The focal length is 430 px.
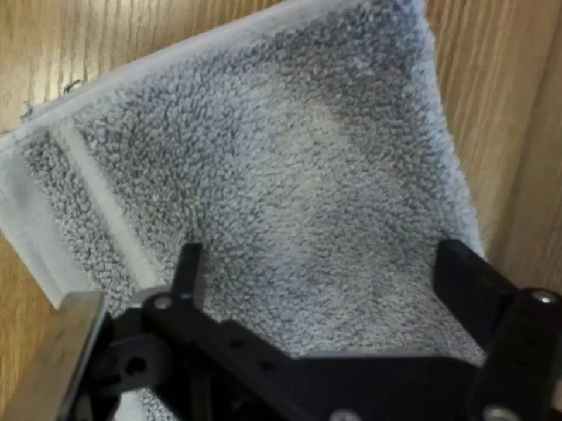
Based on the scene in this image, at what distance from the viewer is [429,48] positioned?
158 millimetres

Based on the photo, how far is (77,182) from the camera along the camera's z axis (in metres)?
0.17

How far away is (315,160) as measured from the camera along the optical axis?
17.3cm

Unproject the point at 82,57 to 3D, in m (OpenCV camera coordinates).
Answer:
(-0.081, -0.063, 0.170)

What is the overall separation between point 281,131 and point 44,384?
0.12 meters

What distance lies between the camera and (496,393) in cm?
7.6

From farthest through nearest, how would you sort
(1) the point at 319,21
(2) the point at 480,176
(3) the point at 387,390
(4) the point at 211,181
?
(2) the point at 480,176 > (4) the point at 211,181 > (1) the point at 319,21 > (3) the point at 387,390

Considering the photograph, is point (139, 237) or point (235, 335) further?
point (139, 237)

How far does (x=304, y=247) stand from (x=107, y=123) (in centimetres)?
9.4

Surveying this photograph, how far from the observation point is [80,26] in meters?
0.17

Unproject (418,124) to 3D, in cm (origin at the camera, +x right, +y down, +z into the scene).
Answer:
(5.3, -3.3, 16.9)

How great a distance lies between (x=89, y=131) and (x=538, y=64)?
0.587 ft

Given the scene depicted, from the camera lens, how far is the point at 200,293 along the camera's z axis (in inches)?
5.53

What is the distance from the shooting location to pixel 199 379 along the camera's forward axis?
93 millimetres

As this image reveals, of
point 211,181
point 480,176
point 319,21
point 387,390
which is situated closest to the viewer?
point 387,390

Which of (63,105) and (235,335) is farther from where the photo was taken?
(63,105)

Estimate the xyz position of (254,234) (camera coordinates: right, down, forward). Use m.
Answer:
(-0.011, 0.010, 0.180)

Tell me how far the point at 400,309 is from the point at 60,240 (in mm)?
152

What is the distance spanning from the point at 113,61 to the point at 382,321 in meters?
0.16

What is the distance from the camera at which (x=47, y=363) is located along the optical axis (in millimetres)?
87

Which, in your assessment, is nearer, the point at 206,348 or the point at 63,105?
the point at 206,348

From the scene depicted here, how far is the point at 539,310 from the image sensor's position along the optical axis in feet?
0.38

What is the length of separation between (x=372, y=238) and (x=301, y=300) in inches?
1.63
